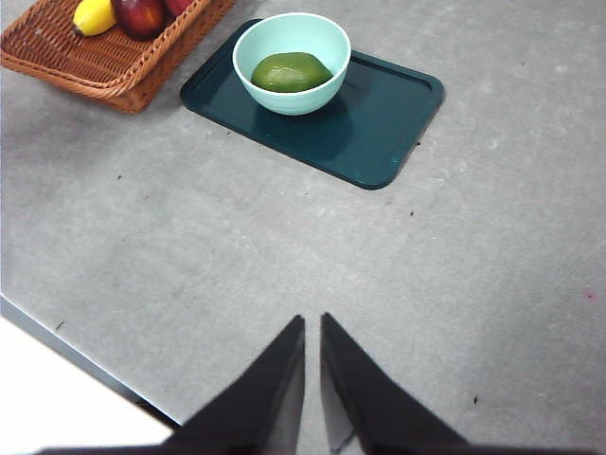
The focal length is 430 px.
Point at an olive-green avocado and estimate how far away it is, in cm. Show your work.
Location: (291, 71)
Edges: (253, 72), (330, 72)
Apparent size = 330 - 253 = 77 px
Actual size ≈ 8.0 cm
Distance = focal length × actual size / apparent size = 430 × 8.0 / 77 = 44.7 cm
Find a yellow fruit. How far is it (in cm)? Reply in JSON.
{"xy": [93, 15], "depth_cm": 51.8}
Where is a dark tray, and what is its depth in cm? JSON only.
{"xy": [379, 124], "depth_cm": 46.0}
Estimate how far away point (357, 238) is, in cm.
39.9
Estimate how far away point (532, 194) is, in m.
0.41
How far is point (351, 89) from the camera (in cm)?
48.9
